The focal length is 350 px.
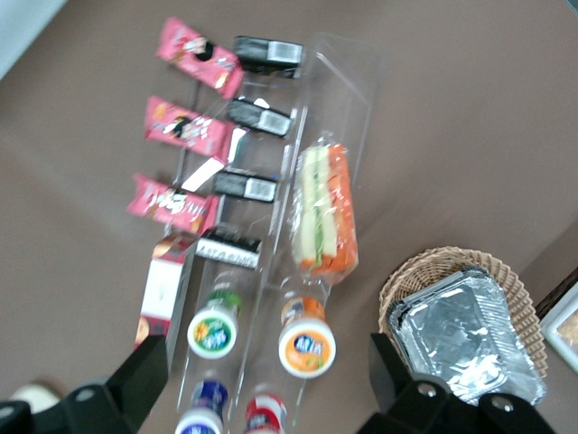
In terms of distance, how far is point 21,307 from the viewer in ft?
1.832

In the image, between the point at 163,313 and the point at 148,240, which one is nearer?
the point at 163,313

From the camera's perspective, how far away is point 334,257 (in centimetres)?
29.8

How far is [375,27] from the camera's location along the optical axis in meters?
0.512

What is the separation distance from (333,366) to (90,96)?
57.2 cm

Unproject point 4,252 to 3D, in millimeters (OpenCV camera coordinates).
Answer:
(-457, 56, 547)

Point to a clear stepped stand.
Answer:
[355, 78]

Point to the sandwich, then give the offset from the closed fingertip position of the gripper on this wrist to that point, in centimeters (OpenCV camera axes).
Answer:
[325,212], offset (4.0, -5.8, 16.9)

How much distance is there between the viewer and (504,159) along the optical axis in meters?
0.537

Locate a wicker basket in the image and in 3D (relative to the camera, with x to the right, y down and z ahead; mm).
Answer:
(461, 334), at (253, 176, 517)

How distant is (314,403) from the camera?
22.99 inches

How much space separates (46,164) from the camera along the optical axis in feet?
1.740

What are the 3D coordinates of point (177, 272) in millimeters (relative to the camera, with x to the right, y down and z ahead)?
(-146, 70, 439)

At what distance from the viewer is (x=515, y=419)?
0.274 feet

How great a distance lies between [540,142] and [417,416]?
596 millimetres

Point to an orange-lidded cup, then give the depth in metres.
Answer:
(307, 343), 0.328 metres

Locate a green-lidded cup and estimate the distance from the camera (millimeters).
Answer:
[214,331], 389 millimeters

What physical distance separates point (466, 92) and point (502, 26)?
10.7cm

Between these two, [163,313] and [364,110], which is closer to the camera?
[163,313]

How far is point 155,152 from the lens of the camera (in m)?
0.530

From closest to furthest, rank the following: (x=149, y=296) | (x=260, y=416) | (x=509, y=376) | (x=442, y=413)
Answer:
(x=442, y=413)
(x=260, y=416)
(x=149, y=296)
(x=509, y=376)

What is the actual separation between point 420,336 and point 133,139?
0.525 meters
